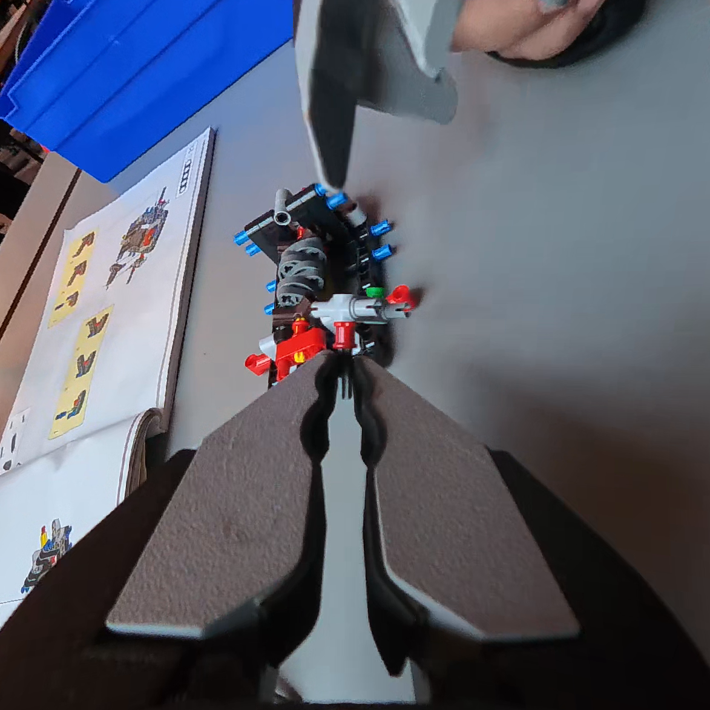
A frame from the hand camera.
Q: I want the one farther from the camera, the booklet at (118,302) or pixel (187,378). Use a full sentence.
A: From the camera's viewpoint, the farther of the booklet at (118,302) and pixel (187,378) is the booklet at (118,302).
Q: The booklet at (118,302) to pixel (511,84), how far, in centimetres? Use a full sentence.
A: Between the booklet at (118,302) and pixel (511,84), the distance is 28.2 cm.
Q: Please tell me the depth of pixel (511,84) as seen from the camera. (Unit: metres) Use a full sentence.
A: The range from the camera to pixel (511,84) is 0.239 m.
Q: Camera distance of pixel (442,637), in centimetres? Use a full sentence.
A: Measured from the camera, pixel (442,637) is 6.3 cm away.
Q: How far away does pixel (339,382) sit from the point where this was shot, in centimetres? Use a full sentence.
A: Measured from the camera, pixel (339,382) is 15.0 cm away.
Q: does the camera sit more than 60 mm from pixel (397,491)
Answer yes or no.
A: Yes.
